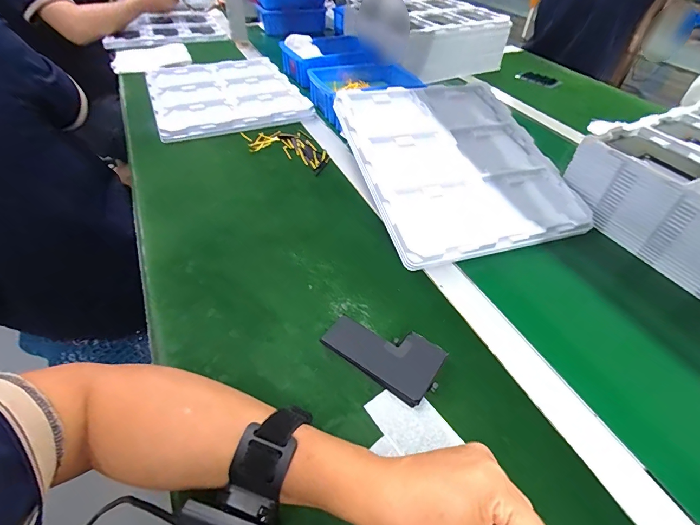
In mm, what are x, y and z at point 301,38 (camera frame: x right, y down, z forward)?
(-113, -523, 859)

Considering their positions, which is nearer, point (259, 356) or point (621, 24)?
point (259, 356)

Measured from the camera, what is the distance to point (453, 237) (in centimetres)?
44.9

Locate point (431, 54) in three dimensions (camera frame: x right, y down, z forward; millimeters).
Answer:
(183, -466, 826)

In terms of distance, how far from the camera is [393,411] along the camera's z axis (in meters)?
0.321

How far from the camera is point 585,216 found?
49.8 cm

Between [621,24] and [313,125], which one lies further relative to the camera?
[621,24]

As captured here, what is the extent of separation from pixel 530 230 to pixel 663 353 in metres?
0.202

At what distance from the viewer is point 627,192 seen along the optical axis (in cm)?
47.1

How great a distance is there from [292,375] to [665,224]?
0.469 m

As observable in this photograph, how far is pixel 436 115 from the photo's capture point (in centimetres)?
58.9

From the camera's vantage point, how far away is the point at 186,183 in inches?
23.61

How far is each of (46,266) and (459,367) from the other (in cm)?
57.7

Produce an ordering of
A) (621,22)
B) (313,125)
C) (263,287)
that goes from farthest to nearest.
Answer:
(621,22) → (313,125) → (263,287)

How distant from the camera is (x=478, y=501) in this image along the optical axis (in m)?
0.205

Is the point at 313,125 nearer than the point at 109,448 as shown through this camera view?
No

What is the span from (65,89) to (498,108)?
66.5 cm

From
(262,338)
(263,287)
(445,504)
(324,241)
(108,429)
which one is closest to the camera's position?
(445,504)

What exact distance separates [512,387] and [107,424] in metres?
0.325

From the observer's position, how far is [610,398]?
0.431 meters

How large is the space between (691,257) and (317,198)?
0.465m

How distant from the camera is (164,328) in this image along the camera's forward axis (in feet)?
1.204

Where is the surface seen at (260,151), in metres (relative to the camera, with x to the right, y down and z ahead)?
(-0.150, -0.186, 0.617)
